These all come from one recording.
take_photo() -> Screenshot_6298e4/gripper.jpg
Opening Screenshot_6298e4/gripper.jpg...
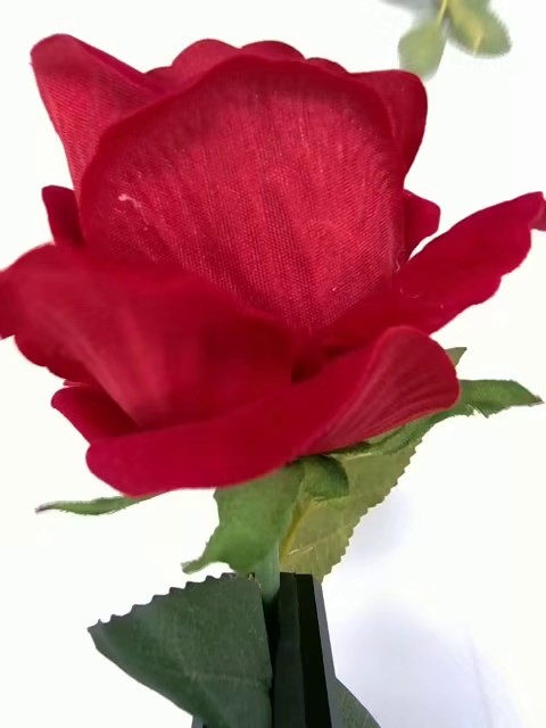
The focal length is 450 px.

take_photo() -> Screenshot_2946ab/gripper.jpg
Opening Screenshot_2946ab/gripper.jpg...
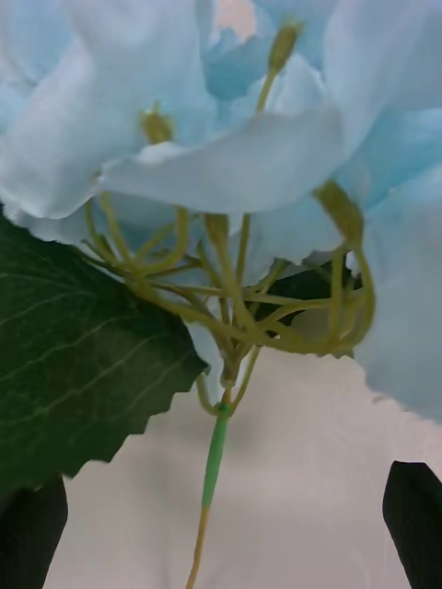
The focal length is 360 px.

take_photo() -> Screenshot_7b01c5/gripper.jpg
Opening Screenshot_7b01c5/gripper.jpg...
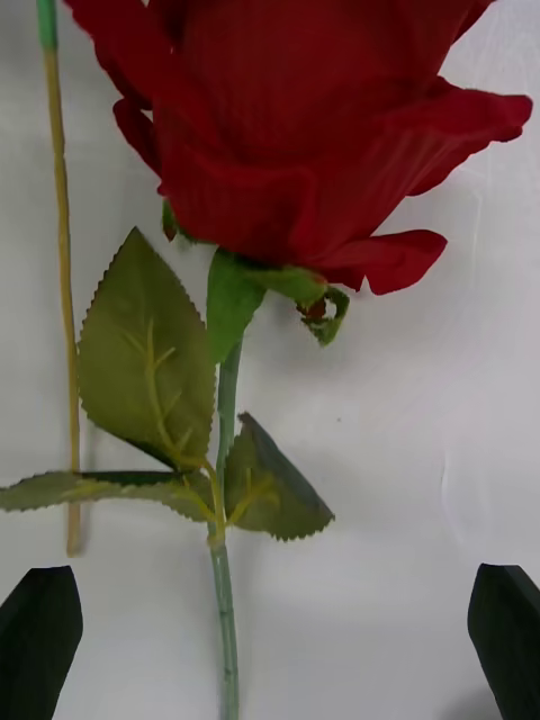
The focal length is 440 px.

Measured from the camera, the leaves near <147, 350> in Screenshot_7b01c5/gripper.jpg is 13.2 cm away.
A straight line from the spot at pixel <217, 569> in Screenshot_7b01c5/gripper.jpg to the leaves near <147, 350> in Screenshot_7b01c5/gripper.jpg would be 8.9 cm long.
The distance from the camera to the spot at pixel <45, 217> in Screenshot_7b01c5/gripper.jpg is 13.6 cm.
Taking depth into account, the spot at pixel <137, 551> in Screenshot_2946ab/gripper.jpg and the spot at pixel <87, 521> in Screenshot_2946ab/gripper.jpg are 2.8 cm apart.
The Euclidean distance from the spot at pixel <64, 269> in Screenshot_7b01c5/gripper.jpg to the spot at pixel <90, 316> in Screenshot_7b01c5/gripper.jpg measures 2.6 cm.
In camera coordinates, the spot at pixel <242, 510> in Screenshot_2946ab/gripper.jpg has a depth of 16.2 cm.
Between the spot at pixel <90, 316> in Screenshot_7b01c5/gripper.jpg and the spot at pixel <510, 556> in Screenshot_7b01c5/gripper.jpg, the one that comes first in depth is the spot at pixel <90, 316> in Screenshot_7b01c5/gripper.jpg.
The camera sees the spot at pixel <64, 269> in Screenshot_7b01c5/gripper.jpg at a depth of 14.0 cm.
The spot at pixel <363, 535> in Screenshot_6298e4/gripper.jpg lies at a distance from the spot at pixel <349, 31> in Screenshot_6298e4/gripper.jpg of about 29.2 cm.
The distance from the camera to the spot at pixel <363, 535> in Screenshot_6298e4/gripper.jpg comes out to 21.8 cm.
